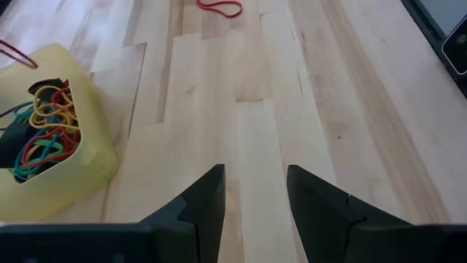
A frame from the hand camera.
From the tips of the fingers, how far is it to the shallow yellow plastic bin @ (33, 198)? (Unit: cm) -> 22.5
